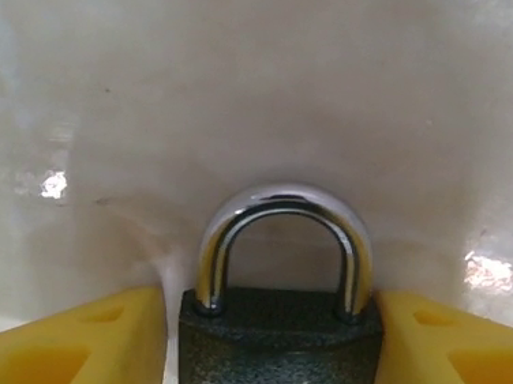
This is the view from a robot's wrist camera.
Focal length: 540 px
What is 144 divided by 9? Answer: It is 16
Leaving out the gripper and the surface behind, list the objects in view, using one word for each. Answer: Padlock
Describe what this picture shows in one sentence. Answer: A dark padlock with a shiny shackle sits between two yellow gripper fingers against a glossy, pale surface.
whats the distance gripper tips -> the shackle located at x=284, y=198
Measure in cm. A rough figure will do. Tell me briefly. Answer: About 3 cm.
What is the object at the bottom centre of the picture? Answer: It is a dark padlock with a shiny metal shackle.
